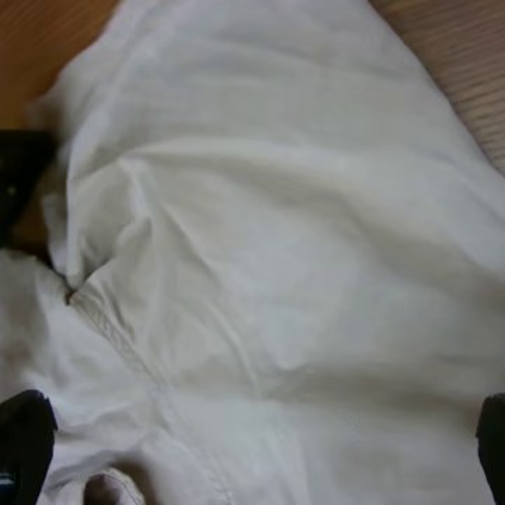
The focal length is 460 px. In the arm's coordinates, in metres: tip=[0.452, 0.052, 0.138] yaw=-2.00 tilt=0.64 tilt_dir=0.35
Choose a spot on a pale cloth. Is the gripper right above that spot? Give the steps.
Pale cloth: at (312, 288)
Where the gripper would land: (403, 326)
Gap right in the picture ≈ -0.048 m
Gap up in the picture ≈ 0.016 m
Picture right, in the arm's axes = (cos(yaw), sin(yaw)) = (cos(-2.00), sin(-2.00)) = (-0.416, -0.909)
Picture up, in the arm's axes = (-sin(yaw), cos(yaw)) = (0.909, -0.416)
Move = gap right × picture right + gap up × picture up = -0.048 × (-0.416, -0.909) + 0.016 × (0.909, -0.416) = (0.035, 0.037) m
Goal = tip + move = (0.452, 0.052) + (0.035, 0.037) = (0.487, 0.089) m
Length of the move = √(0.035² + 0.037²) = 0.051 m
Lined up (within 0.02 m)? 0.051 ≥ 0.02, so no
